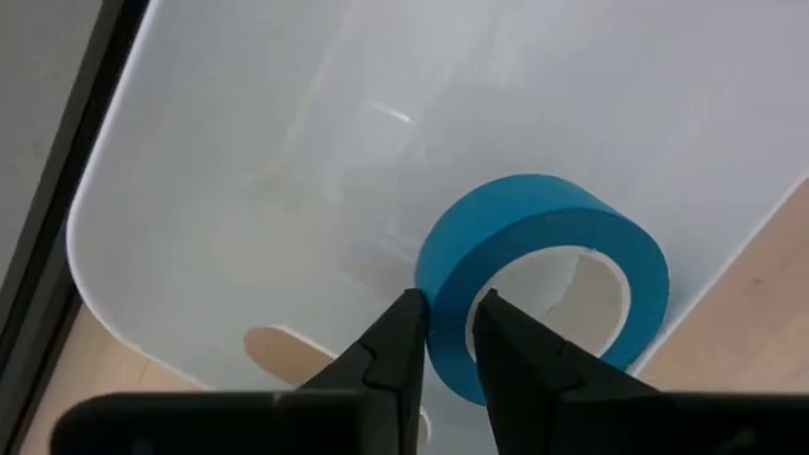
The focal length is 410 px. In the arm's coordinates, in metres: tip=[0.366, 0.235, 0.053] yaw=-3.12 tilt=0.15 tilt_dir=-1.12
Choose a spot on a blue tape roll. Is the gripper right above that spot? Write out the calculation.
Blue tape roll: pixel (526, 214)
Spot straight below the gripper: (445, 302)
Gap right in the picture ~ 0.018 m
Gap up in the picture ~ 0.025 m
Picture right, in the arm's axes = (cos(yaw), sin(yaw)) = (cos(-3.12), sin(-3.12)) = (-1.000, -0.022)
Picture up, in the arm's axes = (-sin(yaw), cos(yaw)) = (0.022, -1.000)
Move = gap right * picture right + gap up * picture up = 0.018 * (-1.000, -0.022) + 0.025 * (0.022, -1.000) = (-0.017, -0.025) m
Target = tip + move = (0.366, 0.235) + (-0.017, -0.025) = (0.349, 0.210) m
Length of the move = sqrt((-0.017)**2 + (-0.025)**2) = 0.030 m
Lined up (within 0.02 m)? 0.030 >= 0.02, so no
